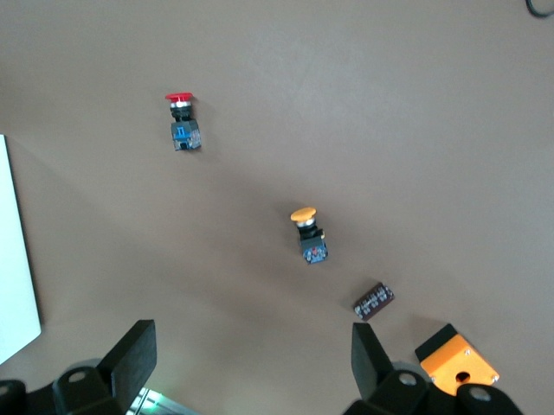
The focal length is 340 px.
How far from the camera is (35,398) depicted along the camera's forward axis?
0.104m

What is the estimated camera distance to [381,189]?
0.500 meters

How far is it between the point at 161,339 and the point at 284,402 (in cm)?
24.8

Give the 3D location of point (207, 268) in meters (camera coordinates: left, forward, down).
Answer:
(0.118, 0.552, 0.098)

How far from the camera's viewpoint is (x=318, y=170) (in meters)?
0.501

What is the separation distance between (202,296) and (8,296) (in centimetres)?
30.3

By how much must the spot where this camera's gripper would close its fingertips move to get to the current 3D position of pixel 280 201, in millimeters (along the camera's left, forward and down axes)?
(-14, 353, -71)

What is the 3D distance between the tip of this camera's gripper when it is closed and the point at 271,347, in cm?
45.0

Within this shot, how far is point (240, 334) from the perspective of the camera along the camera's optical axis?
22.63 inches

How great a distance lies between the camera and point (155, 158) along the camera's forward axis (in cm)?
51.6

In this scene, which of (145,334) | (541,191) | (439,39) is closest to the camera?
(145,334)

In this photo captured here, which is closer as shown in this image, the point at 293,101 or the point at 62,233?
the point at 293,101

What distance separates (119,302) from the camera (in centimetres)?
58.0

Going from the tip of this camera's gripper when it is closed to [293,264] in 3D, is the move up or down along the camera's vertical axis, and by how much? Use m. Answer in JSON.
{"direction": "down", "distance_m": 0.030}

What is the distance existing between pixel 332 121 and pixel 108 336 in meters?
0.537

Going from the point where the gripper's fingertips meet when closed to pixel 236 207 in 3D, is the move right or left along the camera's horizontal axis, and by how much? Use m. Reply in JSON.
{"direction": "left", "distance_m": 0.055}

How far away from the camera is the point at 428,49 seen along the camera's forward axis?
1.484 ft

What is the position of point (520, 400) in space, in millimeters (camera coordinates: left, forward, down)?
(-406, 560, 323)

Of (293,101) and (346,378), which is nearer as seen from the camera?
(293,101)

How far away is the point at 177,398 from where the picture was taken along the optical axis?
616 mm

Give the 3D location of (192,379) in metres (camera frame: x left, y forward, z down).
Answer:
(0.157, 0.604, 0.311)

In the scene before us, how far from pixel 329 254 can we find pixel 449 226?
18.7 centimetres

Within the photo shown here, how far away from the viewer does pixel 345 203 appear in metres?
0.509

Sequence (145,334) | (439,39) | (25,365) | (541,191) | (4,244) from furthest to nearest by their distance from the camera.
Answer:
(25,365), (4,244), (541,191), (439,39), (145,334)

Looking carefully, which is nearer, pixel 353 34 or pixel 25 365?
pixel 353 34

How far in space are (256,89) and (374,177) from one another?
0.705 ft

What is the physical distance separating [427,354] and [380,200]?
26.0 centimetres
